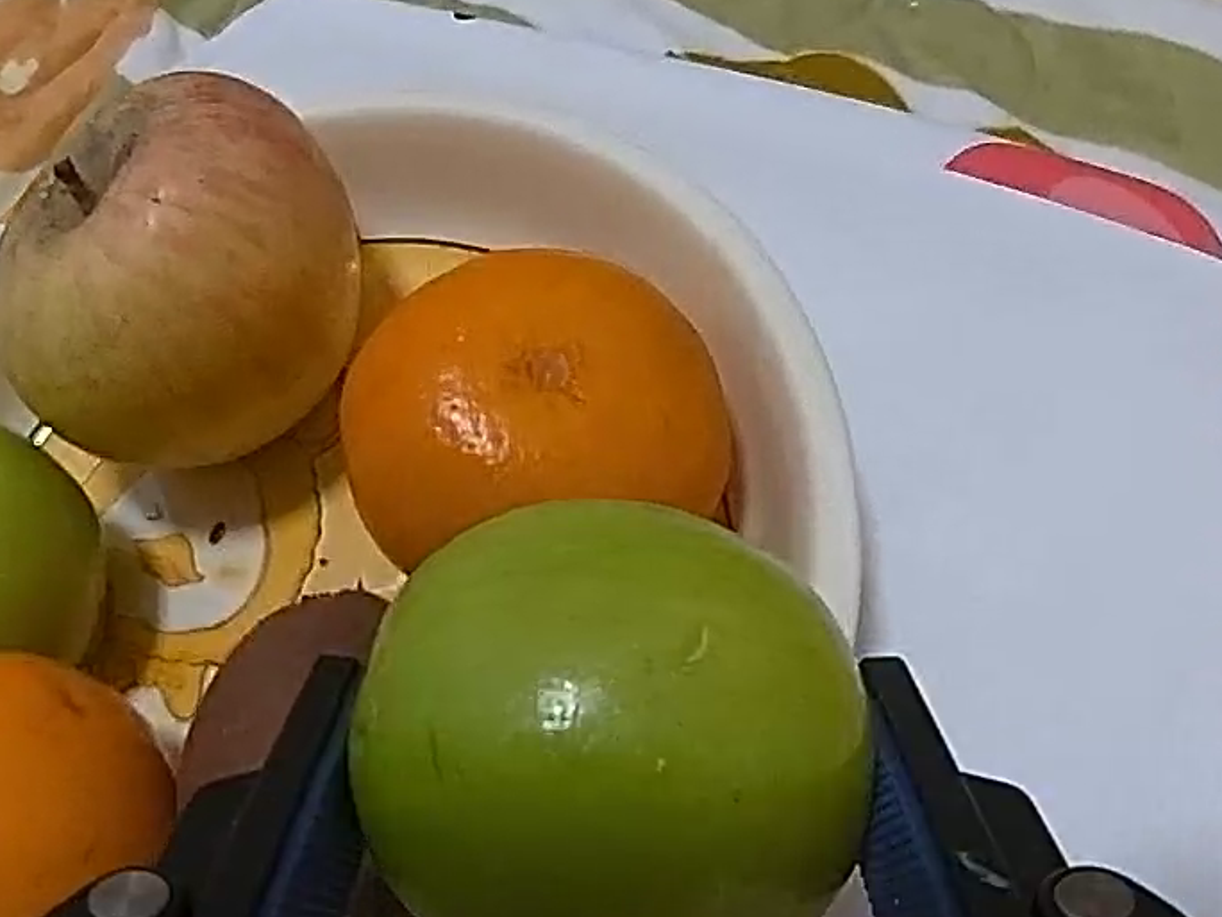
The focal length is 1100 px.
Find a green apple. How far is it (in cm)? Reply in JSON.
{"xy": [611, 751], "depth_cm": 9.1}
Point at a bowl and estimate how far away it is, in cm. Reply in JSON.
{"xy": [442, 179], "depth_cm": 21.7}
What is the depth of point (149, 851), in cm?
13.1
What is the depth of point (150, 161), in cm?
16.6
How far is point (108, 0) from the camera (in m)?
0.69
